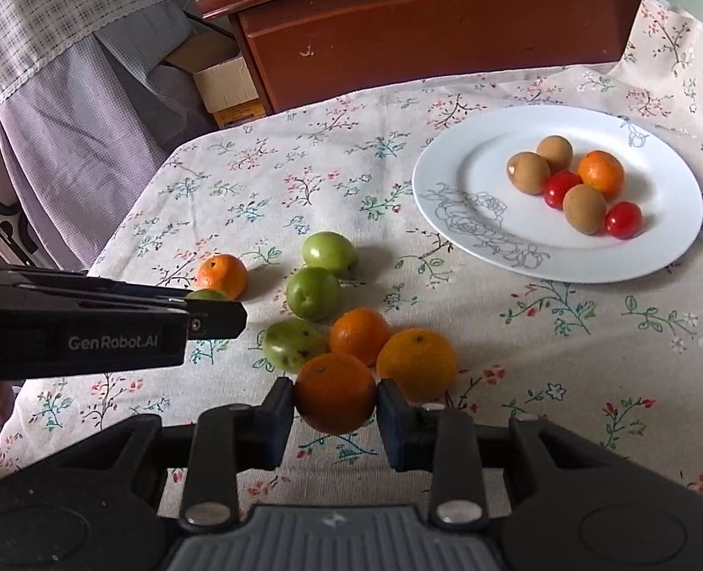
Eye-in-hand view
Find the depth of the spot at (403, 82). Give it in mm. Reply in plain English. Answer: From the lens, the spot at (403, 82) is about 420 millimetres away.
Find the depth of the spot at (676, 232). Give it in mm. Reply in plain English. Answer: From the lens, the spot at (676, 232) is about 197 millimetres away.
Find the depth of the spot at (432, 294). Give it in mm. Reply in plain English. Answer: From the lens, the spot at (432, 294) is about 231 millimetres away.
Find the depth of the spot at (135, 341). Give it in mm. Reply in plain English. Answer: From the lens, the spot at (135, 341) is about 118 millimetres away.
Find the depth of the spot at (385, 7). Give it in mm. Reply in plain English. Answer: From the lens, the spot at (385, 7) is about 357 millimetres away.
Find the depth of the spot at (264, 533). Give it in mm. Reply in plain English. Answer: From the lens, the spot at (264, 533) is about 52 millimetres away.
